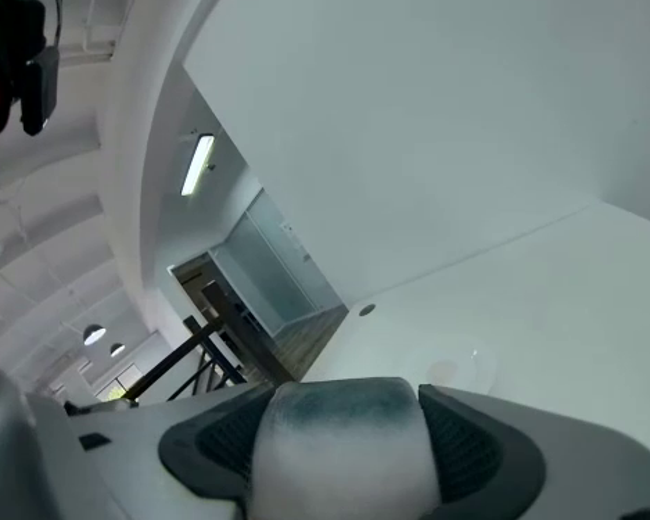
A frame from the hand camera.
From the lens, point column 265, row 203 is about 370 centimeters away.
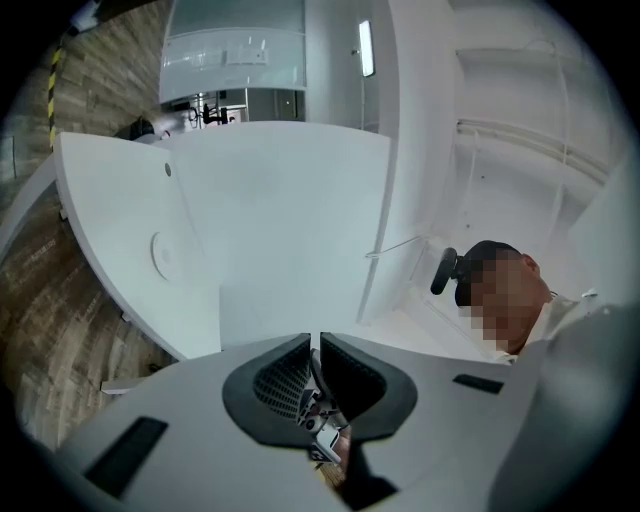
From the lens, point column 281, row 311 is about 126 centimeters away.
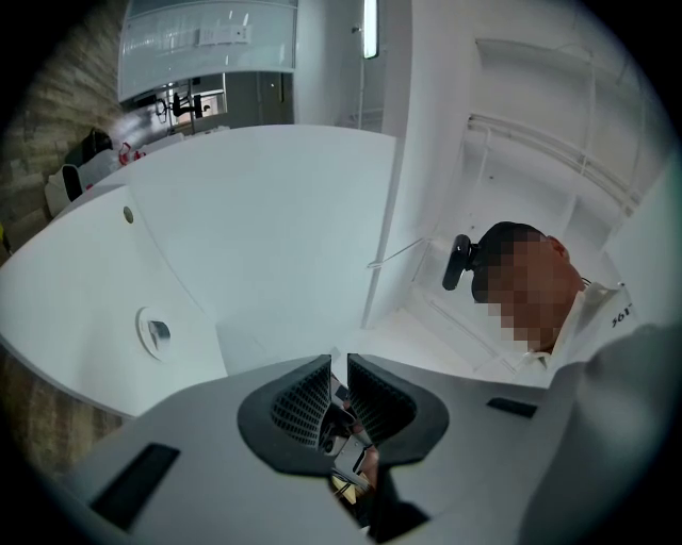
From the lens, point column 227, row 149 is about 43 centimeters away.
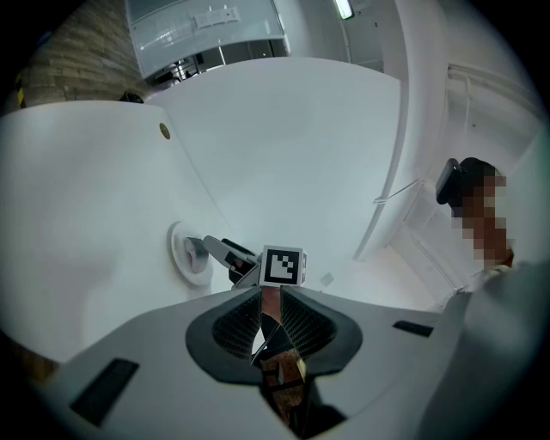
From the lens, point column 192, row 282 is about 22 centimeters away.
